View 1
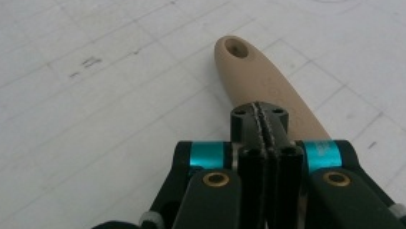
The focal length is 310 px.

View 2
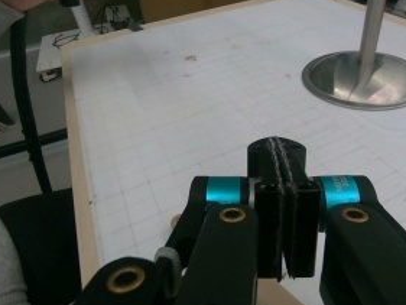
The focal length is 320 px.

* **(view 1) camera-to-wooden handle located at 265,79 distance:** 0.107 meters.
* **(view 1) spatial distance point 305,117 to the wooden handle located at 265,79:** 0.020 meters.
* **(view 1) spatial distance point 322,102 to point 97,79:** 0.098 meters.
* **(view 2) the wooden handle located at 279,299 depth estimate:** 0.186 meters.
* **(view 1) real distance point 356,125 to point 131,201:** 0.092 meters.
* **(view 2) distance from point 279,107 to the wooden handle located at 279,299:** 0.213 meters.
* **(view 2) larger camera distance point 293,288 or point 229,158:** Point 229,158.
